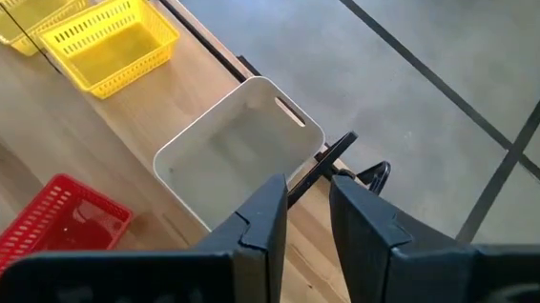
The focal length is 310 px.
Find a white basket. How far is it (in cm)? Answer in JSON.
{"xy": [252, 140], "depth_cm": 49.0}
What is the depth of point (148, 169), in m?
0.483
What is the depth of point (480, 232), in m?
1.346
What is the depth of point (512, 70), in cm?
177.7
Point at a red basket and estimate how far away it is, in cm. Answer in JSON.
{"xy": [72, 218], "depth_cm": 43.1}
